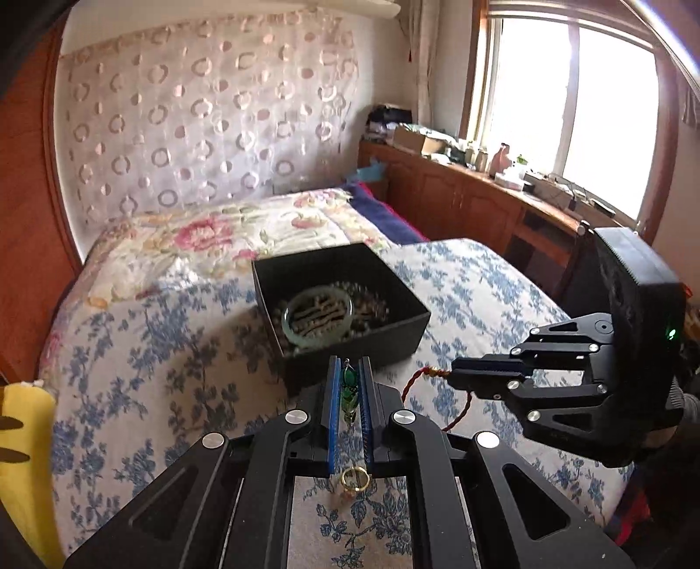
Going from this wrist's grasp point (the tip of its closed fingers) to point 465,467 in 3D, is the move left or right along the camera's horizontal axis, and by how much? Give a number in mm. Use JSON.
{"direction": "right", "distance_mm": 35}

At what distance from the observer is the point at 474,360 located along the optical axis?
172 mm

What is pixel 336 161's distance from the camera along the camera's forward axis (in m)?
2.032

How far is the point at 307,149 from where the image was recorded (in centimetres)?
187.1

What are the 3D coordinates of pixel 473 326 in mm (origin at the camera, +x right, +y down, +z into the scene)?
(147, 33, 293)

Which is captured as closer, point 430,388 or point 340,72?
point 430,388

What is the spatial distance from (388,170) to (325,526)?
2077 millimetres

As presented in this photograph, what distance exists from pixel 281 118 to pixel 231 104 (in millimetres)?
403

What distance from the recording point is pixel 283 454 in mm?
63

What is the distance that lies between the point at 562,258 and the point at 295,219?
1251mm

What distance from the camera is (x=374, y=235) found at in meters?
1.077

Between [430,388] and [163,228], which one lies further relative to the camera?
[163,228]

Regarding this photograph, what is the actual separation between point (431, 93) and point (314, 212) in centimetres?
154.8

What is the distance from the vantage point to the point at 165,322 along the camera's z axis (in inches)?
9.92

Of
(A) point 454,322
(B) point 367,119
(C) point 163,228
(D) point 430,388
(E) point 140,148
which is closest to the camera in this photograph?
(D) point 430,388

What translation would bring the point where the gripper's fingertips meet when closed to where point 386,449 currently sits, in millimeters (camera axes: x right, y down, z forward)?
(11, 9, -62)

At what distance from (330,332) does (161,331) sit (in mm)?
189

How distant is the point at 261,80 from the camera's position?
136.3 cm

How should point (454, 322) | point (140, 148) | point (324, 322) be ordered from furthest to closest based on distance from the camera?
point (140, 148) → point (454, 322) → point (324, 322)

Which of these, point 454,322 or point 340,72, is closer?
point 454,322

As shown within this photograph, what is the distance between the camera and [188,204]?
1679mm

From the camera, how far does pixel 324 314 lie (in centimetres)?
26.0

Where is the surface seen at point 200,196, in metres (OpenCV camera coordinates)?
(-1.120, -0.765, 1.699)

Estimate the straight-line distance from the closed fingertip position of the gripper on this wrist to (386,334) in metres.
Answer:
0.080

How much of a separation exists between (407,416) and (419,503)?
3.3cm

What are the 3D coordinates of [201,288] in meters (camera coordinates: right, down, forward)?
(-0.185, -0.012, 0.300)

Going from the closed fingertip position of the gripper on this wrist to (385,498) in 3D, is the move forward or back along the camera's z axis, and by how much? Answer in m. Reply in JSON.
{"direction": "forward", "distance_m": 0.020}
